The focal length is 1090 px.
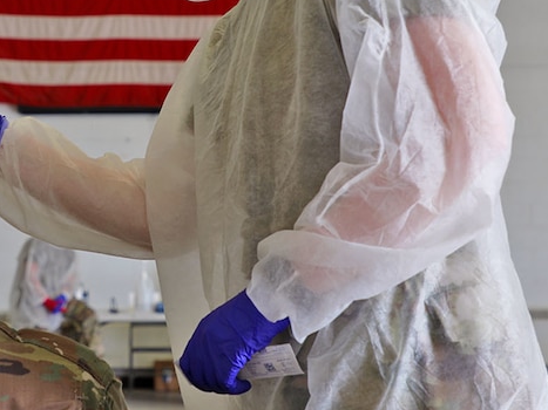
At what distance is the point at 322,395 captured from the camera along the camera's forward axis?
1269mm

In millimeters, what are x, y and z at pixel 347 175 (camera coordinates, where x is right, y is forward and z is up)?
(80, 1208, 33)

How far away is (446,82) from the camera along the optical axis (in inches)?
48.2

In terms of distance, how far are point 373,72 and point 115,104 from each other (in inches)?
265

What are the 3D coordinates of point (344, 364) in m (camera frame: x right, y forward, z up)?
(0.08, 1.27, -0.18)

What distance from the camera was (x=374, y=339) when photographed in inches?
49.6

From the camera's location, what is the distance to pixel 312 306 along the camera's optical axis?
117 centimetres

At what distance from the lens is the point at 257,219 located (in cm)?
136

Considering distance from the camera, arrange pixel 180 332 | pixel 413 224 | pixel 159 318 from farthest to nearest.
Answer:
pixel 159 318 > pixel 180 332 > pixel 413 224

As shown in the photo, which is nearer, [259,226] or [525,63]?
[259,226]

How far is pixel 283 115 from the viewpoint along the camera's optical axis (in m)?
1.35

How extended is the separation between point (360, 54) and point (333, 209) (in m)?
0.18

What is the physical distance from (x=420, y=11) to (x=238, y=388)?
480mm

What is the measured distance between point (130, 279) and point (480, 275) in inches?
271

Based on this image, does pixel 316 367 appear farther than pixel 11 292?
No

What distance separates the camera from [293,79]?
4.41 ft

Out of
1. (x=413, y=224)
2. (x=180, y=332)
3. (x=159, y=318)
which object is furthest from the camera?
(x=159, y=318)

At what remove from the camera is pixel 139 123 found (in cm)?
797

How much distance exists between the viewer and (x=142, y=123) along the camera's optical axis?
7990 millimetres

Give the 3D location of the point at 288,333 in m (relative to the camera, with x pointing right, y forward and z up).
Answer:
(0.02, 1.29, -0.15)

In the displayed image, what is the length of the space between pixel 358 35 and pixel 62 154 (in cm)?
68

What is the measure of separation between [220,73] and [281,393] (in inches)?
18.3
